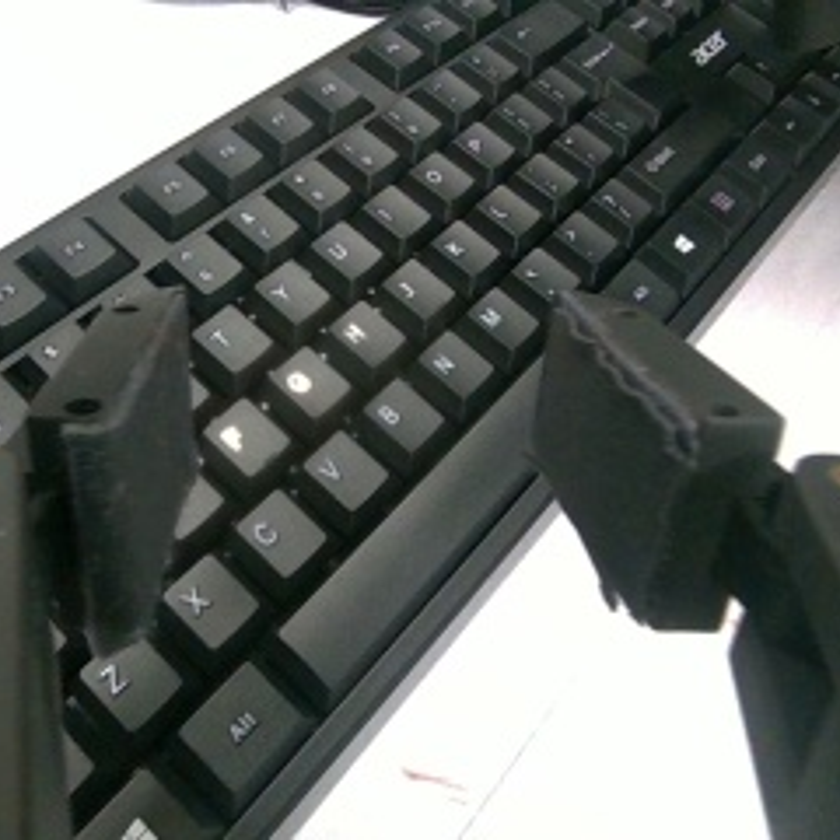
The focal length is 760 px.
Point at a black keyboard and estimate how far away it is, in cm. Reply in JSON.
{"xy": [519, 152], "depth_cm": 21.2}
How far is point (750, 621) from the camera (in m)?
0.08
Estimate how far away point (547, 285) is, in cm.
18.7
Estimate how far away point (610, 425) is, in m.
0.09
